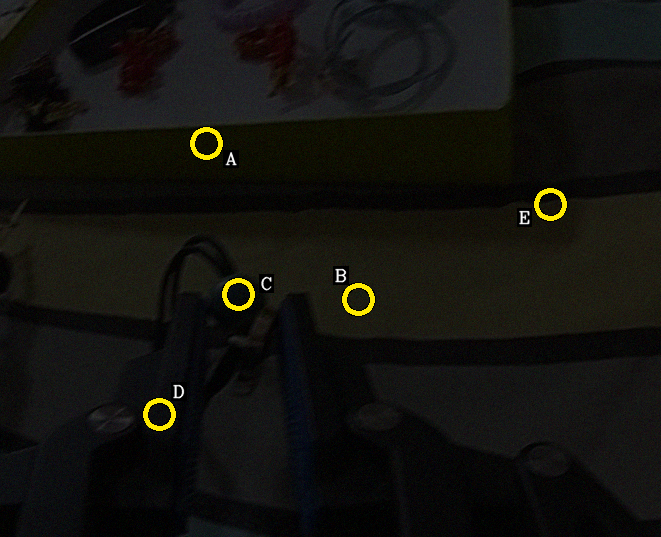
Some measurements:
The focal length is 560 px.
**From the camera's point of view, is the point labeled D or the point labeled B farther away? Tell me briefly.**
Looks like the point labeled B.

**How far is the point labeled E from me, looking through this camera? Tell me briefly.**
16.1cm.

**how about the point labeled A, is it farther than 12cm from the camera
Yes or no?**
yes

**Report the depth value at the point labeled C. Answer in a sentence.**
It's 11.7cm away.

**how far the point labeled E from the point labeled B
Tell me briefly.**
roughly 6.5cm

